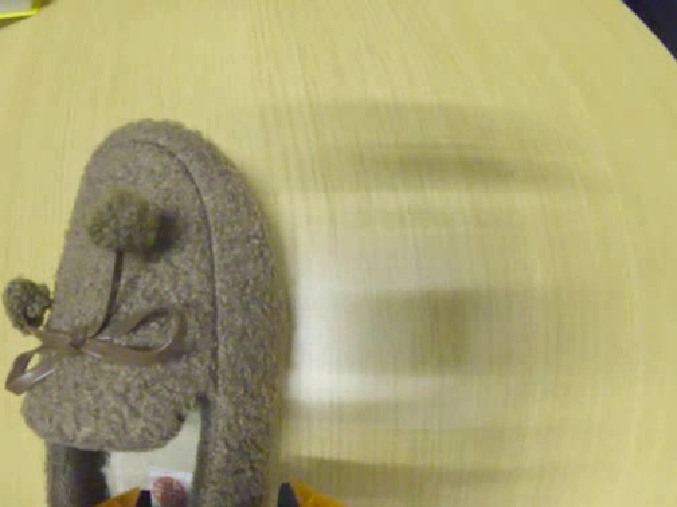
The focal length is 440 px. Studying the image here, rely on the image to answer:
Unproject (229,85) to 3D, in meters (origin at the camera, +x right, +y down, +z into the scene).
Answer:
(-0.053, -0.110, 0.225)

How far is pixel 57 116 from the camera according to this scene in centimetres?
23.2

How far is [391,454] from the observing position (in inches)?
6.50

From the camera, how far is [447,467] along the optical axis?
0.162 m

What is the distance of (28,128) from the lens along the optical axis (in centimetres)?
23.2

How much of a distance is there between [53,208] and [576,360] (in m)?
0.282

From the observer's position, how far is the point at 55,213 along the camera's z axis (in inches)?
8.26

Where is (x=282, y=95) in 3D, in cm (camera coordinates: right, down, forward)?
(-2.3, -9.6, 22.0)

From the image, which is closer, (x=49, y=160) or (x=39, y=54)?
(x=49, y=160)

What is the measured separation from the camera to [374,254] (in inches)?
7.51

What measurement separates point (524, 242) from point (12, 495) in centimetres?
31.5

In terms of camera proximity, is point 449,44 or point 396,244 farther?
point 449,44

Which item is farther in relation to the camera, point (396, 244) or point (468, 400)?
point (396, 244)

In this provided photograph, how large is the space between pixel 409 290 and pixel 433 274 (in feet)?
0.044

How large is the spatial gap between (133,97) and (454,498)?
0.958ft

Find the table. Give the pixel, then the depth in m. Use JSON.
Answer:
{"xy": [477, 231], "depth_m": 0.192}

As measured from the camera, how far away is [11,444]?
0.172 metres

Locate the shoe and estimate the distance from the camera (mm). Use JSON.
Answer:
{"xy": [153, 365], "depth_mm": 118}

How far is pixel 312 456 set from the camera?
166mm
